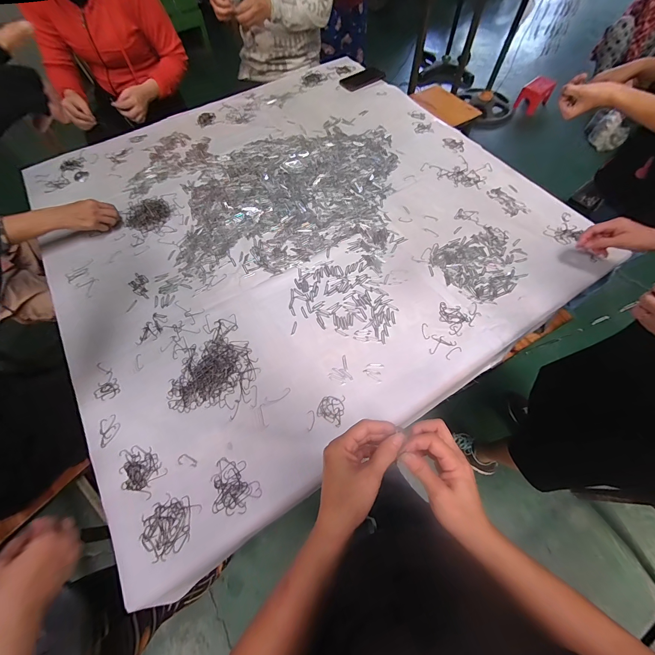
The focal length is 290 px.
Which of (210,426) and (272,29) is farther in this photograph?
(272,29)

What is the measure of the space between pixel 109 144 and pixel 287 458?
1.14 metres

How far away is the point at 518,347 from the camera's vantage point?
771mm

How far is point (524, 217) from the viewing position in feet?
2.48

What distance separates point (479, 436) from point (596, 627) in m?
1.11

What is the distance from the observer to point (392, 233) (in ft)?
2.44

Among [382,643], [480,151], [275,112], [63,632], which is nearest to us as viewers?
[382,643]

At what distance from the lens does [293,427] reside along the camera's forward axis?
20.94 inches

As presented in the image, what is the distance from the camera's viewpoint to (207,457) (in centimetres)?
51.3

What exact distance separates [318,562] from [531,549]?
1235mm

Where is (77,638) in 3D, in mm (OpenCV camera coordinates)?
(-364, 452, 425)

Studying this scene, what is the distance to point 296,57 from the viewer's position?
1191 mm

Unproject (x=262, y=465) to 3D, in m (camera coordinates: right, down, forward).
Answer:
(-0.113, 0.239, 0.504)

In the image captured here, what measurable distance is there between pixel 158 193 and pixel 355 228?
577 millimetres

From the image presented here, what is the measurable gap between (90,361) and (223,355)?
10.74 inches

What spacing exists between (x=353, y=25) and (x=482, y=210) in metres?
1.37

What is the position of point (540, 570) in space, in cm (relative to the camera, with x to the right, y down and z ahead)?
(20.6, 23.5, 28.3)

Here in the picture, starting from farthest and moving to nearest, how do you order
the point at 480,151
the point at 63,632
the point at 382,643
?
the point at 480,151 → the point at 63,632 → the point at 382,643

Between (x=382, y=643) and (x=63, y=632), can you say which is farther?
(x=63, y=632)

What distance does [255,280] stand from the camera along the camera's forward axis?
687 mm

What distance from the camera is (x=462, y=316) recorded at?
63.0cm

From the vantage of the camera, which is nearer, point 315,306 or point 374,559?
point 374,559

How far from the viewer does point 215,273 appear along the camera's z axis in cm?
70.1
